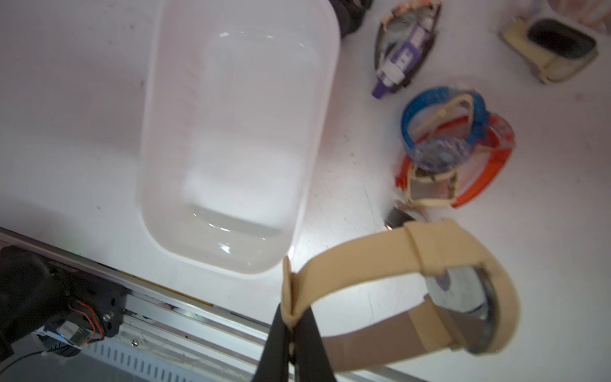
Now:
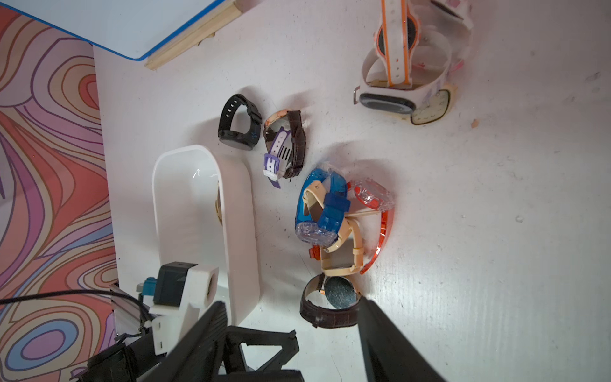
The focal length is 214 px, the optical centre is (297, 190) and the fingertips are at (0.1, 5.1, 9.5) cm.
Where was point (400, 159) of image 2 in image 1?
[510, 109]
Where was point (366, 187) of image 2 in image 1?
[503, 120]
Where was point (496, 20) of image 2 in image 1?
out of view
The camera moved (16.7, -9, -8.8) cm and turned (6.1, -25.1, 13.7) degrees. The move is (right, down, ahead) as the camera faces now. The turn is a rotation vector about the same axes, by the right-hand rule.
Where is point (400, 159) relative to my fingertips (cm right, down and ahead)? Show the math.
Same point in image 1: (510, 109)
Lens distortion: small
Without the rotation = (510, 109) rotated by (-6.1, 25.1, -13.7) degrees = (772, -29)
Shift in x = 772 - 400 = 372 px
Pixels from centre = 772 - 297 = 475 px
Depth = (focal length * move right - pixels from centre * move ahead) / shift = (214 * 16.7 - 475 * (-8.8)) / 372 = (3573.8 - (-4180)) / 372 = 7753.8 / 372 = 20.8 cm
Right of the camera ≈ 10.1 cm
Down from the camera ≈ -2.8 cm
Offset = (right, down, depth) - fingertips = (10.1, -2.8, 20.8) - (0.1, 5.1, 9.5) = (10.0, -7.9, 11.3) cm
If I closed now, would that point be between the fingertips? no
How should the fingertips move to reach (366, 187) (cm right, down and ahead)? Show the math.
Same point in image 1: (503, 120)
Lens distortion: small
Without the rotation = (503, 120) rotated by (-6.1, 25.1, -13.7) degrees = (760, -4)
Shift in x = 760 - 366 = 394 px
Pixels from centre = 760 - 297 = 463 px
Depth = (focal length * move right - pixels from centre * move ahead) / shift = (214 * 16.7 - 463 * (-8.8)) / 394 = (3573.8 - (-4074.4)) / 394 = 7648.2 / 394 = 19.4 cm
Right of the camera = (x - centre x) * depth / focal length = (366 - 297) * 19.4 / 214 = 6.3 cm
Down from the camera = (y - centre y) * depth / focal length = (187 - 190) * 19.4 / 214 = -0.3 cm
Offset = (right, down, depth) - fingertips = (6.3, -0.3, 19.4) - (0.1, 5.1, 9.5) = (6.2, -5.4, 9.9) cm
If I closed now, would that point be between the fingertips? no
